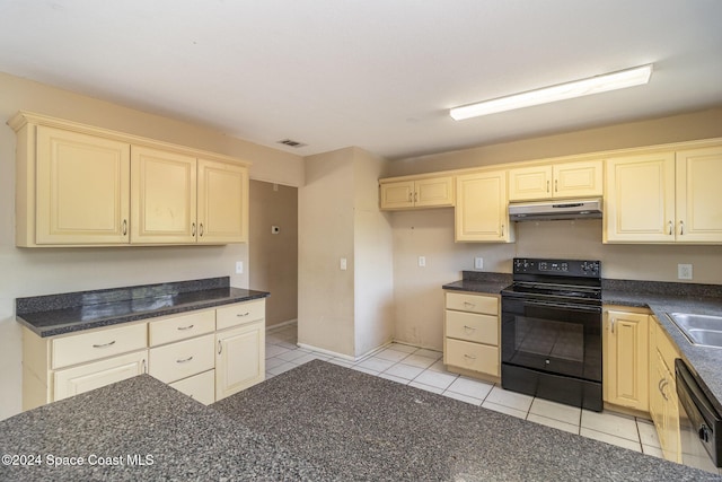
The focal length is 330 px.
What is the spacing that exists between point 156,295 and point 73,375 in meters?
0.90

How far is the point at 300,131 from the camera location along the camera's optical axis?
3.14m

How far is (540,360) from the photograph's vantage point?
9.23 feet

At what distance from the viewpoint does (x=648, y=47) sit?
5.85 ft

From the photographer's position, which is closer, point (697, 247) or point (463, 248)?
point (697, 247)

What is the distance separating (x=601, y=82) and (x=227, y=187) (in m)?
2.84

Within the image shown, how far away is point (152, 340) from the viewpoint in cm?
218

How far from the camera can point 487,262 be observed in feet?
11.9

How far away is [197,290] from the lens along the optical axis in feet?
9.84

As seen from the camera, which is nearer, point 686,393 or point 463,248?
point 686,393

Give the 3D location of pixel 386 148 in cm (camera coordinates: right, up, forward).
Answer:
(29, 104, 377)

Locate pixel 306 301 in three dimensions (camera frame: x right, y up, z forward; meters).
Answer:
(-0.67, -0.74, 4.09)

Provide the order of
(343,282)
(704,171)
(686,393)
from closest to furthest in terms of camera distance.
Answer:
(686,393) → (704,171) → (343,282)

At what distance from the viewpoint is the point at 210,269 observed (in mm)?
3129

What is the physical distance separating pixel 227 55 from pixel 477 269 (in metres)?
3.04

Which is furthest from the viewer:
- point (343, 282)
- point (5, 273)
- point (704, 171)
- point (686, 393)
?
point (343, 282)

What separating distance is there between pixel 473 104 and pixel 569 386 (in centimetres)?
235

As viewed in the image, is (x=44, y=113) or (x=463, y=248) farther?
(x=463, y=248)

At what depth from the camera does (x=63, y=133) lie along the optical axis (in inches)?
80.3

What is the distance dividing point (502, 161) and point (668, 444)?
101 inches

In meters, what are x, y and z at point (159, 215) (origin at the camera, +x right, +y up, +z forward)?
(-1.50, 0.19, 2.49)

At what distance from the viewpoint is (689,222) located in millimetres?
2488

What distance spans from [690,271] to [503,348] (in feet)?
5.24
